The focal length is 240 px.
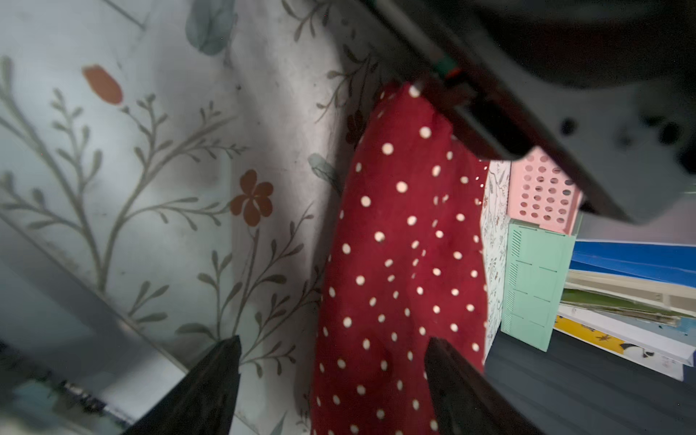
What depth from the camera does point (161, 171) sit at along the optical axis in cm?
7.3

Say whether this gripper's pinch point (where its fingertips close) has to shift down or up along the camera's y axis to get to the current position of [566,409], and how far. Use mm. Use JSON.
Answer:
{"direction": "down", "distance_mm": 292}

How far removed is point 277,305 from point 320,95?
90 millimetres

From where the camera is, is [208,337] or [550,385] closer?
[208,337]

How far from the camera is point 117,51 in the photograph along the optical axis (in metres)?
0.062

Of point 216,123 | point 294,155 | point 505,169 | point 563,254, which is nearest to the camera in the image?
point 216,123

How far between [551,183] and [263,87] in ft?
1.384

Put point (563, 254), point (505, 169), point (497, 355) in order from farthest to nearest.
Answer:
point (497, 355) > point (563, 254) > point (505, 169)

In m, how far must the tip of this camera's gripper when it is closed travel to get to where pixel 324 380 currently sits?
0.023

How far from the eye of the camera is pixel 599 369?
1.599 feet

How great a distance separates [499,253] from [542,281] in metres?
0.119

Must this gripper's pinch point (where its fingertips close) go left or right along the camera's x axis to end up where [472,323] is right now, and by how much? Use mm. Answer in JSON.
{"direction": "right", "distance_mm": 63}

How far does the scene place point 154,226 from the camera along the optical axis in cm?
7.4

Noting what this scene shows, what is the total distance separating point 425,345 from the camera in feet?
0.363

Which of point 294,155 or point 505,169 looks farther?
point 505,169

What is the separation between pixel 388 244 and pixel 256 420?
104 mm

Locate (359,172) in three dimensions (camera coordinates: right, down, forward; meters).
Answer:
(0.007, -0.014, 0.087)

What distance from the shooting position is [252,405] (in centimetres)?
11.3

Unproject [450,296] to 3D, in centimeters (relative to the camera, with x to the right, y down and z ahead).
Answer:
(5.3, 3.6, 11.6)

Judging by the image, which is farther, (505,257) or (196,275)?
(505,257)

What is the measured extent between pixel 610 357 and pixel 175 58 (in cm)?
79.7

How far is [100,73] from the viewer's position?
0.199 feet

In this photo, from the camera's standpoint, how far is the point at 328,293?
9.9cm

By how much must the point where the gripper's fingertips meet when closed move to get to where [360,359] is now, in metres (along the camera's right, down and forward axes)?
(0.008, 0.007, 0.009)

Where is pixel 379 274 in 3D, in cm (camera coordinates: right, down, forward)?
(1.5, 2.2, 9.3)

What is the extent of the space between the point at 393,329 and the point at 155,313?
90 mm

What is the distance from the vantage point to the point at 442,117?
2.97 inches
